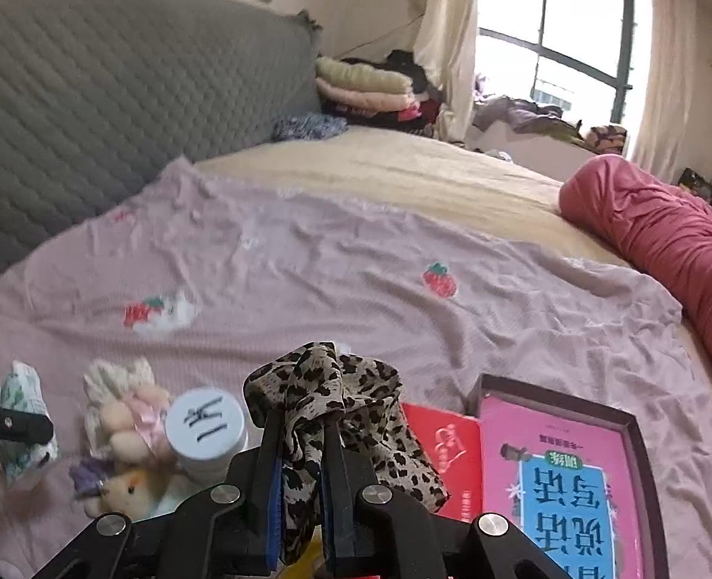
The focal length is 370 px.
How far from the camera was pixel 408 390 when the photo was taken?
0.369 m

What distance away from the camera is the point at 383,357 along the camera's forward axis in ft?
1.322

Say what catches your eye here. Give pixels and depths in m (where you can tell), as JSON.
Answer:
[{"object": "lid", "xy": [206, 433], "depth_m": 0.189}, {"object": "leopard print fabric scrunchie", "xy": [341, 412]}, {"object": "red box", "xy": [443, 454], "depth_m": 0.212}]

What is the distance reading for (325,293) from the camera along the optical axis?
489 millimetres

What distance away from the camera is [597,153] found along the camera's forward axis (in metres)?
2.384

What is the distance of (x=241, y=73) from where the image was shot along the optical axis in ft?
3.572

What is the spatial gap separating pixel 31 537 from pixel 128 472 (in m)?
0.115

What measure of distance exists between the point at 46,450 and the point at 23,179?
0.583 metres

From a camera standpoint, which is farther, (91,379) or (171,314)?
(171,314)

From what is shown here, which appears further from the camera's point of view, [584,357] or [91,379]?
[584,357]

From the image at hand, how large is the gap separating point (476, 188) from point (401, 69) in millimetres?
1736

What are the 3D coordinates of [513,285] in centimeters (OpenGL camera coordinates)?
(26.1, 1.0, -58.0)

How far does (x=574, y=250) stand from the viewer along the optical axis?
0.825 metres

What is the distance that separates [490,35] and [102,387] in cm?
376.9

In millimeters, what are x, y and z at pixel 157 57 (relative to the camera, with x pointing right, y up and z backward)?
(-471, 612, -714)

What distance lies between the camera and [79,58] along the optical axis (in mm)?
496

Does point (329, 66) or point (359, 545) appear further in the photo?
point (329, 66)

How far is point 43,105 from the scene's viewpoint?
1.471ft
